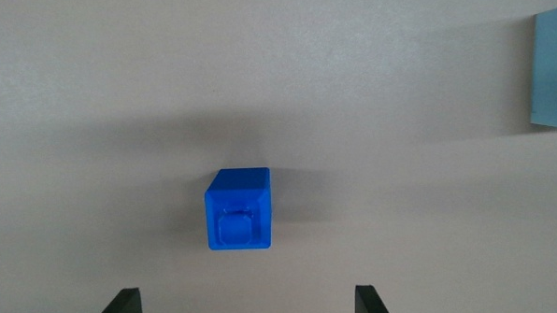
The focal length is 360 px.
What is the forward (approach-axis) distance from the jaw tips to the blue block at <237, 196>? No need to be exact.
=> 10 cm
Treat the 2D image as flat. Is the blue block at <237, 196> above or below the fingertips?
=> above
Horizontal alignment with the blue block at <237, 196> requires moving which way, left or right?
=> left
